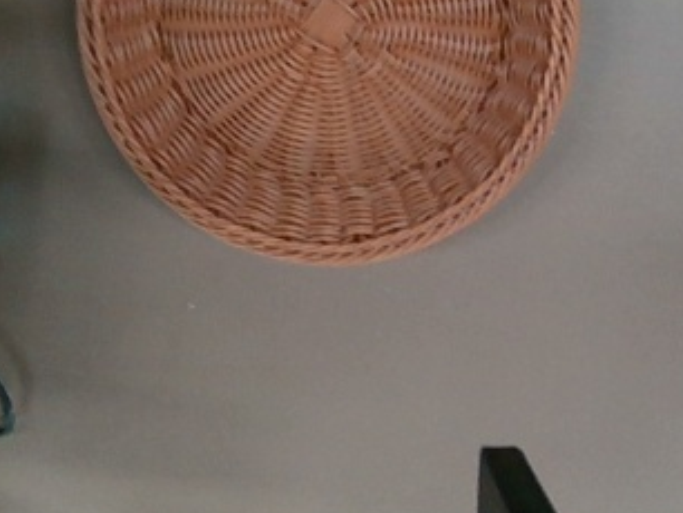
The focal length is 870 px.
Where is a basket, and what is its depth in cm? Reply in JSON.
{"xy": [326, 12], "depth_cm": 54.3}
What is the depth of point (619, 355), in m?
0.618
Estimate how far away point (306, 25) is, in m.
0.547
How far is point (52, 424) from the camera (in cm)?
65.1
